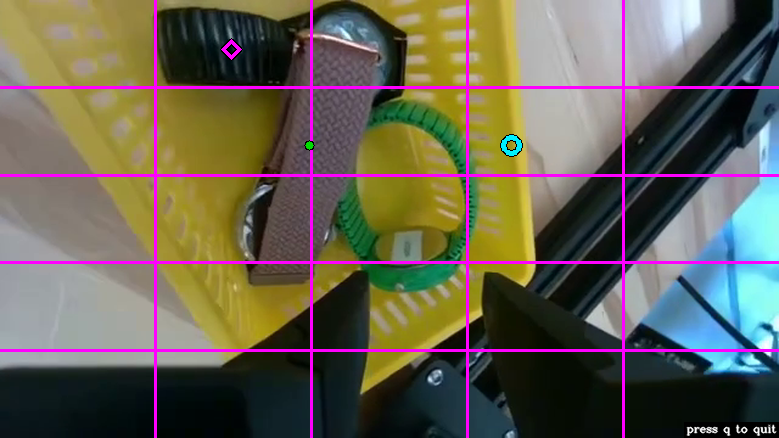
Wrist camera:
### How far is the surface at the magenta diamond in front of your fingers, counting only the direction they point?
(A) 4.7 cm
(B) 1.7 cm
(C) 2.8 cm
(B) 1.7 cm

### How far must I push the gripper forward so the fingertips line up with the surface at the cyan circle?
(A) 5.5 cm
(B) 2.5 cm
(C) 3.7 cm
(C) 3.7 cm

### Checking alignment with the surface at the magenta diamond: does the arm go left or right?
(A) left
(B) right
(A) left

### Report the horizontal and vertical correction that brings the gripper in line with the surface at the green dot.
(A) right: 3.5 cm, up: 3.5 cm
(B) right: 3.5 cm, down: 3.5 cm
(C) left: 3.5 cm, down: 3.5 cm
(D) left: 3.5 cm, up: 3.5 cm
(D) left: 3.5 cm, up: 3.5 cm

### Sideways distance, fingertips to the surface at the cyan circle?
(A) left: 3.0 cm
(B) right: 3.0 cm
(B) right: 3.0 cm

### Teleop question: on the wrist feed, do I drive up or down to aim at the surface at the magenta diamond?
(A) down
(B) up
(B) up

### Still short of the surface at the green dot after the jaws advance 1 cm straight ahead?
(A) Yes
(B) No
(A) Yes

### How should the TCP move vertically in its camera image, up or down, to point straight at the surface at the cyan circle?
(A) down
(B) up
(B) up

